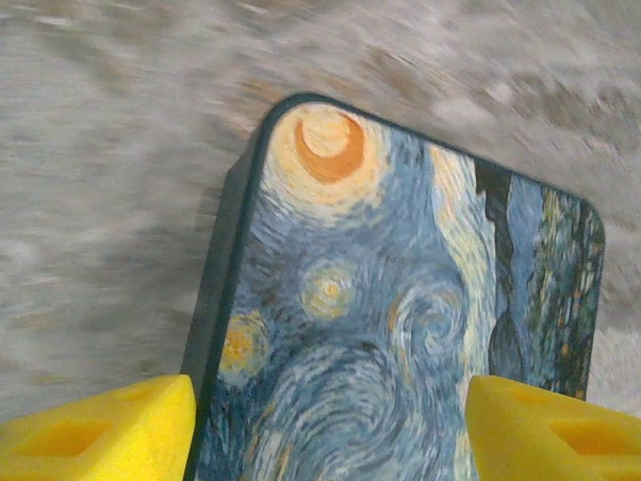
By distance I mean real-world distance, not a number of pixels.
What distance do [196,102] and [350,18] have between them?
85 millimetres

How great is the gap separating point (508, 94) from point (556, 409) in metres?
0.203

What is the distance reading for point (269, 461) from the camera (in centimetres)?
9.7

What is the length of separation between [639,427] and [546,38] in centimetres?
24.4

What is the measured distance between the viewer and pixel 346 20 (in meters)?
0.195

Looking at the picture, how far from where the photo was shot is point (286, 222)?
0.105 meters

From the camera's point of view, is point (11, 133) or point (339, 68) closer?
point (11, 133)

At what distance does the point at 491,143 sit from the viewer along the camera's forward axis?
0.225m

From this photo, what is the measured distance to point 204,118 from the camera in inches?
6.71

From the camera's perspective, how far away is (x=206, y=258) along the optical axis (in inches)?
6.66

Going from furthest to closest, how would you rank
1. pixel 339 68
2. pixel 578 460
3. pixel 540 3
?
pixel 540 3, pixel 339 68, pixel 578 460

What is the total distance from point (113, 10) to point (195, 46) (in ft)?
0.103

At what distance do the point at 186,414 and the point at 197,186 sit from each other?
10.1 cm

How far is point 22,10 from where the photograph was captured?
149 millimetres

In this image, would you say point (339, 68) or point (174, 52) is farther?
point (339, 68)

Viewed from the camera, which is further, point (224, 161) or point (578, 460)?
point (224, 161)

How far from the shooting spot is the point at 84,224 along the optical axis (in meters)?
0.154

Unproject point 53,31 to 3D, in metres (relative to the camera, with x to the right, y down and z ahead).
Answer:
(-0.097, -0.076, 0.152)

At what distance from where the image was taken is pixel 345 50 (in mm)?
194

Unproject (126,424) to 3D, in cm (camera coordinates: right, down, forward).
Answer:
(-3.2, 3.1, 6.9)

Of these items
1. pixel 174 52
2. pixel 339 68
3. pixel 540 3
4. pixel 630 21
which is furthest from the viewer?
pixel 630 21

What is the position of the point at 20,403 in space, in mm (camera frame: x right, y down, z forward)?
(-105, 57, 145)
